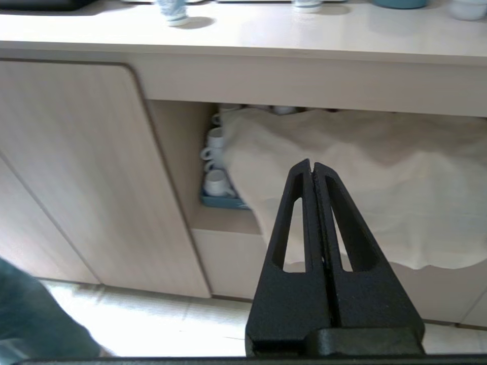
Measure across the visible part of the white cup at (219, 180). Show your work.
Actual span ~ 7.3 cm
Edge pixels: (219, 196), (220, 170)
Span in the image = sqrt((220 - 219)**2 + (196 - 170)**2) = 26 px
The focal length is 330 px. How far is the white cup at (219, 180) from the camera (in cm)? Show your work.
Distance from the camera = focal length * actual span / span in the image = 330 * 7.3 / 26 = 92.7 cm
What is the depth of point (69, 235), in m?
0.98
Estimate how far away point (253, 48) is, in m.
0.52
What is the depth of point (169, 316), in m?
1.12
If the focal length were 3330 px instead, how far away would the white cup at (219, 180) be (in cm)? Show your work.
Distance from the camera = focal length * actual span / span in the image = 3330 * 7.3 / 26 = 935.0 cm
